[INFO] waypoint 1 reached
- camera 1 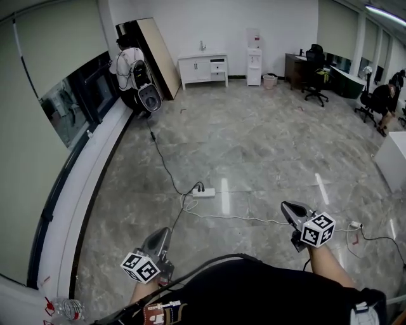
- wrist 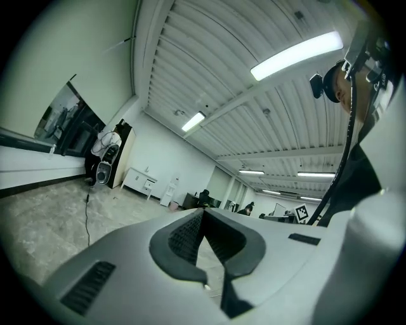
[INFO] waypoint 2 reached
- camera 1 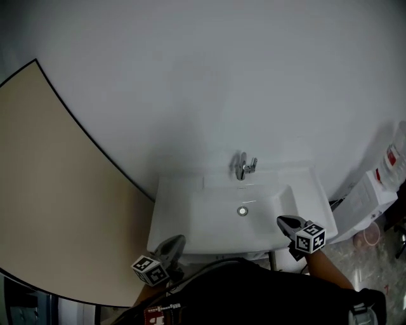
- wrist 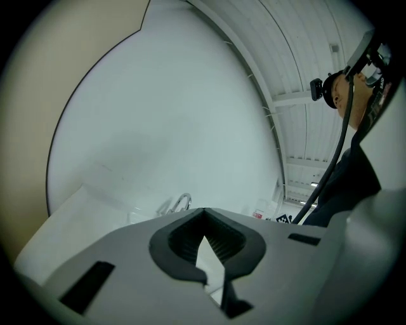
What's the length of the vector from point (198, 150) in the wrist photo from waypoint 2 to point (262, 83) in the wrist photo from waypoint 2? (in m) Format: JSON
{"value_m": 1.46}
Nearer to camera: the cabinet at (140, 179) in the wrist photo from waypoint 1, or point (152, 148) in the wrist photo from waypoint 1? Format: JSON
{"value": "cabinet at (140, 179) in the wrist photo from waypoint 1"}
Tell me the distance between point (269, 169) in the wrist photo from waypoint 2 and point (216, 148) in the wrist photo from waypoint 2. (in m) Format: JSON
{"value_m": 1.70}
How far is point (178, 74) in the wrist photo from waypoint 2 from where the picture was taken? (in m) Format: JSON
{"value_m": 0.53}
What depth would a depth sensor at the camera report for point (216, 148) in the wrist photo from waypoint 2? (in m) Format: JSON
{"value_m": 0.81}
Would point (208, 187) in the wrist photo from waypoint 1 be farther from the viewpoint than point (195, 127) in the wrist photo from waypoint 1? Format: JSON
{"value": true}
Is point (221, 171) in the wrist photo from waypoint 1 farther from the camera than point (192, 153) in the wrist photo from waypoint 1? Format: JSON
{"value": true}
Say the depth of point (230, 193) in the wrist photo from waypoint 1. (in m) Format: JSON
{"value_m": 5.73}
